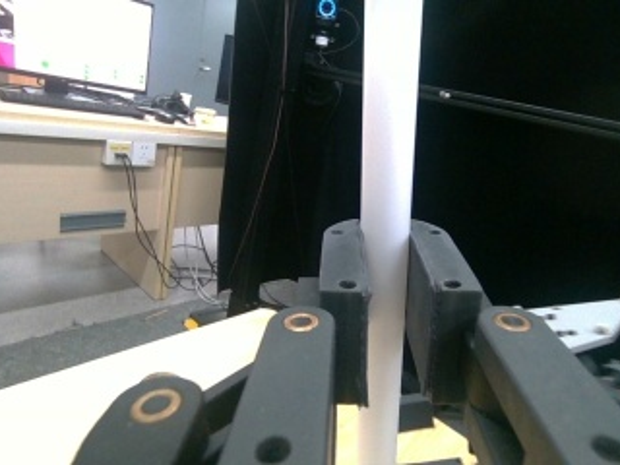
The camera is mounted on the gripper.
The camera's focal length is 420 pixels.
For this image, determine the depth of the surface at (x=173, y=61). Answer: 456.0 cm
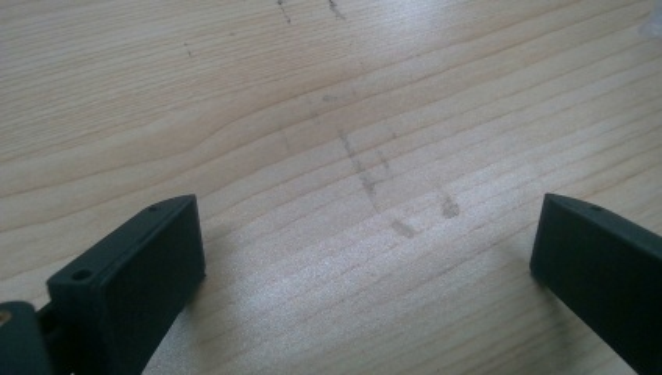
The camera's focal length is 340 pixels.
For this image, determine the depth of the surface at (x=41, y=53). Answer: 13.7 cm
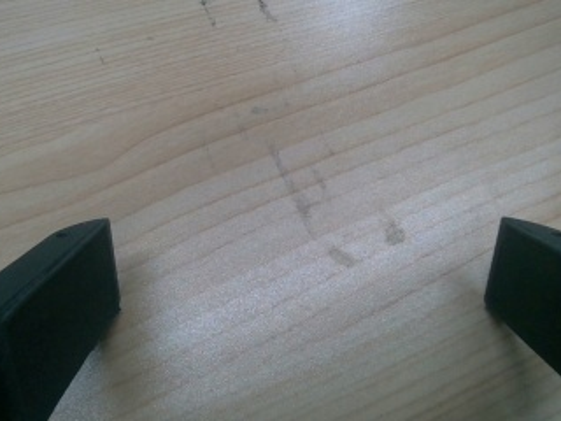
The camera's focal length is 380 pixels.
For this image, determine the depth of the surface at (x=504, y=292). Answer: 8.8 cm
